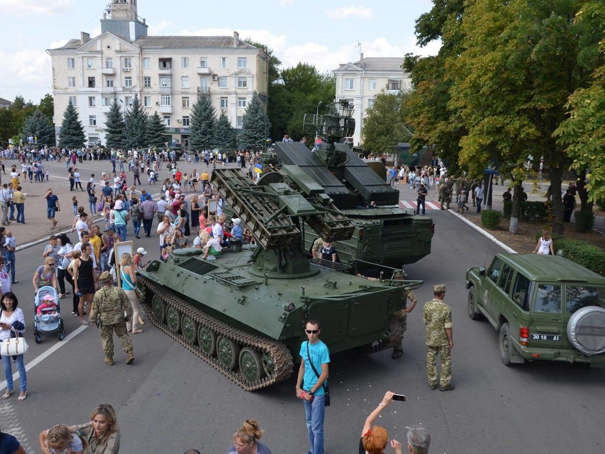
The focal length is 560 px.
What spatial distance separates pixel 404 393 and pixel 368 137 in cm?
4981

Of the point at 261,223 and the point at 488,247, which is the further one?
the point at 488,247

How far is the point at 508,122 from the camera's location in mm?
18228

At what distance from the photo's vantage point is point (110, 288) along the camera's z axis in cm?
949

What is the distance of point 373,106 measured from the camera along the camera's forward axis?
58.7 m

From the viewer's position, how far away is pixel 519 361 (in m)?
9.61

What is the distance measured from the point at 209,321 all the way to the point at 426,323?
368 centimetres

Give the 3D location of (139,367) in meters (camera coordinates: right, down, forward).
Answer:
(-2.79, 2.41, 9.50)

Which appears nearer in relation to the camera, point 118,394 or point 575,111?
point 118,394

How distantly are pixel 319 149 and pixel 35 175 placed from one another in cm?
2844

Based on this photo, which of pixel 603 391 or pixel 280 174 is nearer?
pixel 603 391

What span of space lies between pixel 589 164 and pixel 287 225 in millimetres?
6476

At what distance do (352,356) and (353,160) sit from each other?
9633 millimetres

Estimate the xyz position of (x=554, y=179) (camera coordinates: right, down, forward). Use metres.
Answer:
(8.92, -1.69, 20.02)

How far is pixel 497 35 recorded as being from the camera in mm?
19209

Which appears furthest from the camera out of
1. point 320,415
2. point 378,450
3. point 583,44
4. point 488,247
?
point 488,247

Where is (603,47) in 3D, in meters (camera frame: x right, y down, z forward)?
(6.22, -3.70, 11.70)

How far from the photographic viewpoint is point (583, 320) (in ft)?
28.8

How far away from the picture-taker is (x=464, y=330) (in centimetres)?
1176

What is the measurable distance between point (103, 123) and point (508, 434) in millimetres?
70991

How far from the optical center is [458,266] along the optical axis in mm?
17298

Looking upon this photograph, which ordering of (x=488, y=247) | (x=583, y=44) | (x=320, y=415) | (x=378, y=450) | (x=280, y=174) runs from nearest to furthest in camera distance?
(x=378, y=450) → (x=320, y=415) → (x=280, y=174) → (x=583, y=44) → (x=488, y=247)

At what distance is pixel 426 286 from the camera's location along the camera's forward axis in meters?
15.0
